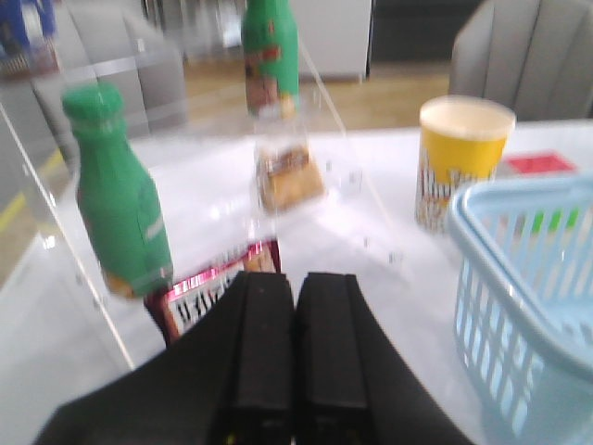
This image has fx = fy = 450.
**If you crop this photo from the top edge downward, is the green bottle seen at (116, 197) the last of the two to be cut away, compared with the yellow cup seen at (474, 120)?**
yes

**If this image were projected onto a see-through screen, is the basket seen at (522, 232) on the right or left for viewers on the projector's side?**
right

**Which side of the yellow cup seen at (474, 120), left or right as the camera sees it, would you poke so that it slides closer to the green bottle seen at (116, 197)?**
right

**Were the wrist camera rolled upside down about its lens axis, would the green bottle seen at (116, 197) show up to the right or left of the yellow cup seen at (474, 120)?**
right

